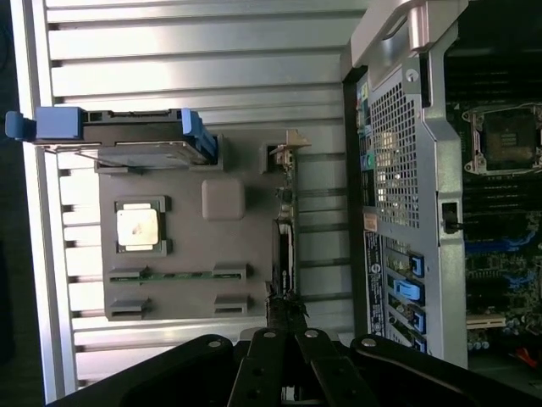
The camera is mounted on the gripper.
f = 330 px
Along the camera's viewing axis, the case near (x=407, y=170) is 247 mm out.
Comparing the gpu near (x=284, y=245) and the tray near (x=186, y=245), the smaller distance from the camera belongs to the gpu.
Looking through the camera, the spot at pixel (x=218, y=341) is about 102 mm away.
Between the spot at pixel (x=342, y=231) and the spot at pixel (x=324, y=379), the lens is nearest to the spot at pixel (x=324, y=379).
